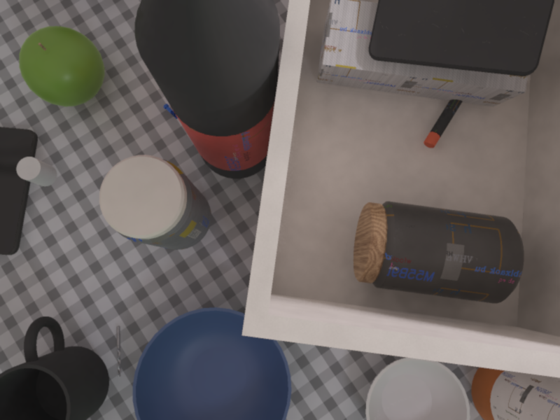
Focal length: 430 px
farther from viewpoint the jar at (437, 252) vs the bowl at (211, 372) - The bowl
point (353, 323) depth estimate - 11 inches
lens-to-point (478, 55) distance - 15 inches
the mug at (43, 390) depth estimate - 17 inches
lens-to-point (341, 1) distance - 17 inches
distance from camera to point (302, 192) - 19 inches
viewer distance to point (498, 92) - 17 inches
